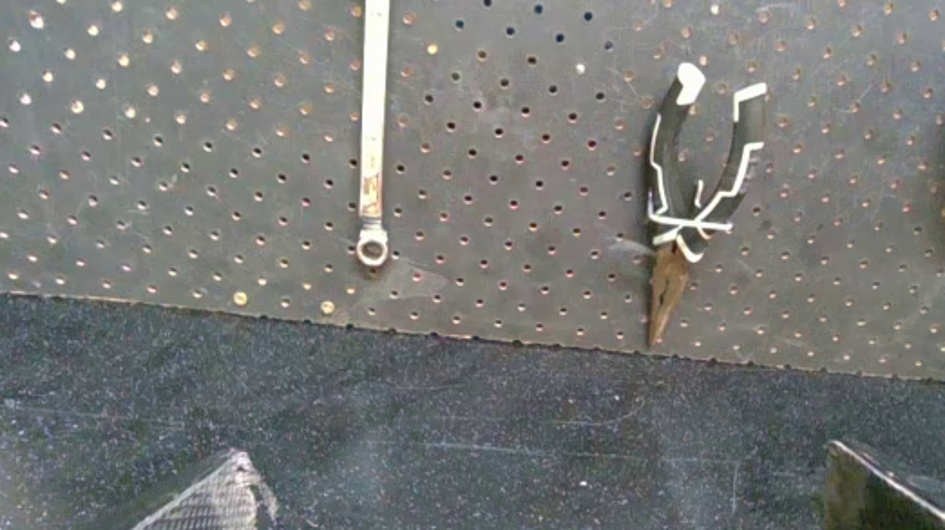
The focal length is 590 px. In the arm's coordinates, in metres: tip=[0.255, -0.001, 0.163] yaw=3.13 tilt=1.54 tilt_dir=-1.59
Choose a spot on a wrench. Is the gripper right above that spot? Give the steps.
Wrench: at (373, 102)
Going straight down, the gripper lands: below the picture
Gap right in the picture: about -0.096 m
Gap up in the picture: about 0.243 m
Picture right, in the arm's axes = (cos(yaw), sin(yaw)) = (cos(3.13), sin(3.13)) = (-1.000, 0.012)
Picture up, in the arm's axes = (-sin(yaw), cos(yaw)) = (-0.012, -1.000)
Move = gap right * picture right + gap up * picture up = -0.096 * (-1.000, 0.012) + 0.243 * (-0.012, -1.000) = (0.093, -0.244) m
New position = tip + move = (0.255, -0.001) + (0.093, -0.244) = (0.348, -0.245) m
Distance to move = sqrt(0.093^2 + (-0.244)^2) = 0.261 m
Lined up (within 0.02 m)? 0.261 >= 0.02, so no
